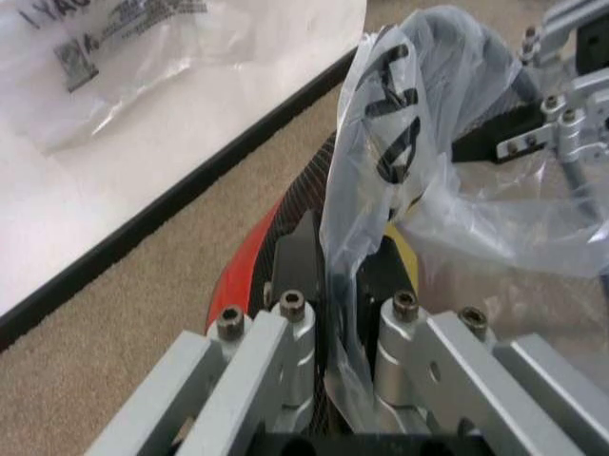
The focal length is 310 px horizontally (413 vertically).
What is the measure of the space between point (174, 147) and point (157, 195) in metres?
0.08

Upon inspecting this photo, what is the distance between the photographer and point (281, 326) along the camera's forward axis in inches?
3.05

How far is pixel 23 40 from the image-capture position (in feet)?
1.01

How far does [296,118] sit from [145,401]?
706 mm

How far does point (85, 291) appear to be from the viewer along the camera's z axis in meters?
0.55

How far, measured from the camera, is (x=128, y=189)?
52.0 cm

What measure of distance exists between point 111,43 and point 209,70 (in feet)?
0.53

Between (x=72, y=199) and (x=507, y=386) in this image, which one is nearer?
(x=507, y=386)

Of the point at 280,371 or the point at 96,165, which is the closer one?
the point at 280,371

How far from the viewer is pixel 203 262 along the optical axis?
1.919 feet

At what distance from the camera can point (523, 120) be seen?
0.587 ft

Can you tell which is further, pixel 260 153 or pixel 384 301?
pixel 260 153

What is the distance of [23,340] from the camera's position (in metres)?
0.51

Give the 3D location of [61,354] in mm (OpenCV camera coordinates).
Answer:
(-396, 153, 501)

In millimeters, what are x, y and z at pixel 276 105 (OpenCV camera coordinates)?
(-58, -203, 673)

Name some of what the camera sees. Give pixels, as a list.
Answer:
- bag film (401, 124)

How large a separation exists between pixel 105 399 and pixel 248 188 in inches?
14.69

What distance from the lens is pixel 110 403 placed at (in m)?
0.48
